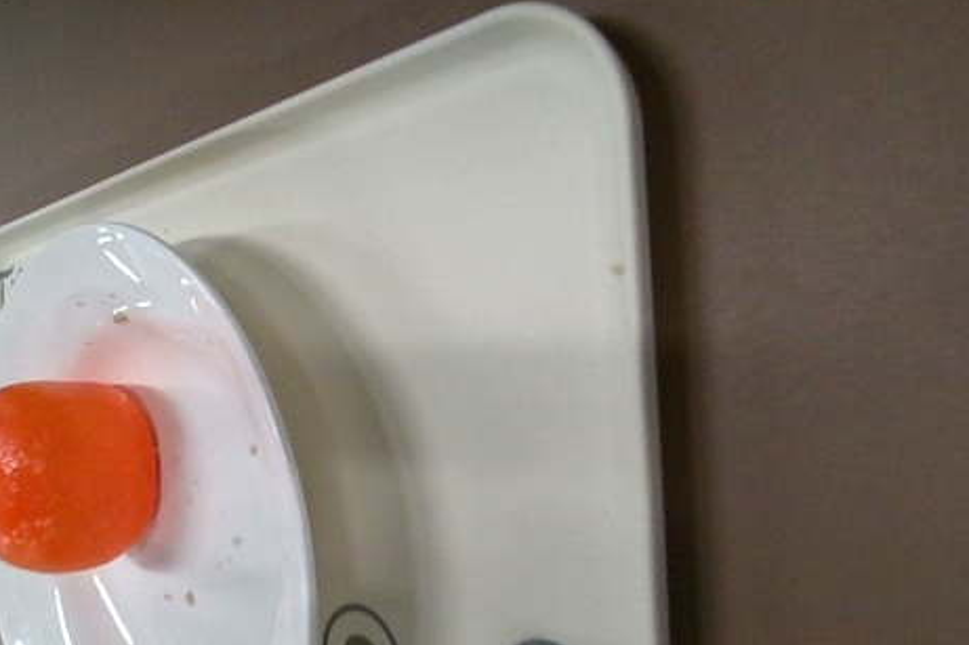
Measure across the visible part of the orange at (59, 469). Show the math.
True size ≈ 7.0 cm
Endpoints: (59, 383), (59, 572)
Size in the image = 572 − 383 = 189 px
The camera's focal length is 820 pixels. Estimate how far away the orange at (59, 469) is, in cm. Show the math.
Depth = focal length × true size / size in the image = 820 × 7.0 / 189 = 30.4 cm
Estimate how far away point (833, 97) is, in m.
0.158
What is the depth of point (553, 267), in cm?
20.1
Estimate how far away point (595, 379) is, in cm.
19.6
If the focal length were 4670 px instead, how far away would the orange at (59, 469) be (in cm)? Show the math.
Depth = focal length × true size / size in the image = 4670 × 7.0 / 189 = 173.0 cm
